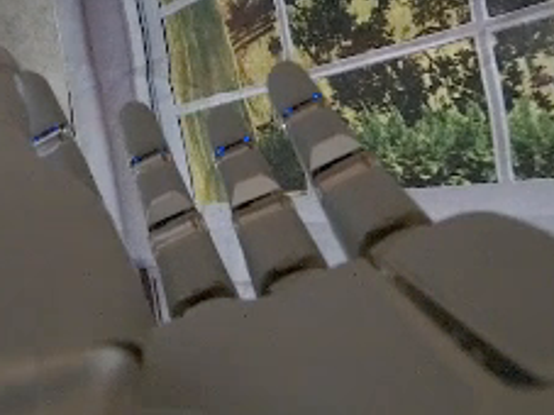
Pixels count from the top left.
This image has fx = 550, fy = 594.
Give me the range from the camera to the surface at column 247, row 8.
665 millimeters
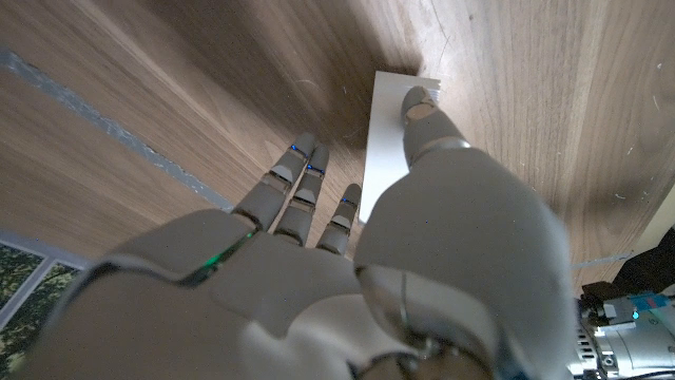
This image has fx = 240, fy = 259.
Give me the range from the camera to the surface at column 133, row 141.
217 millimeters
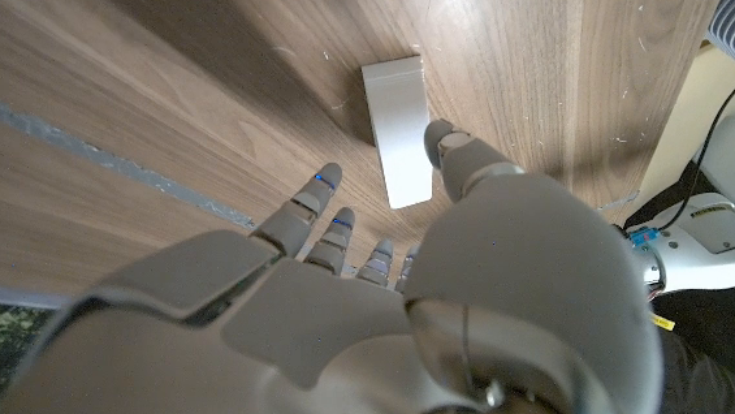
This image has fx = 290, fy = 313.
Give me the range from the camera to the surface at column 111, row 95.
210 millimeters
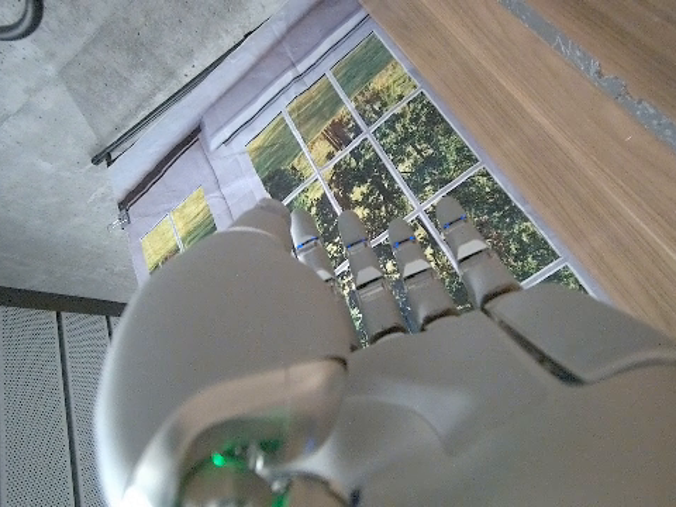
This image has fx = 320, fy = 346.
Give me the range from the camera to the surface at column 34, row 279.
1351 millimeters
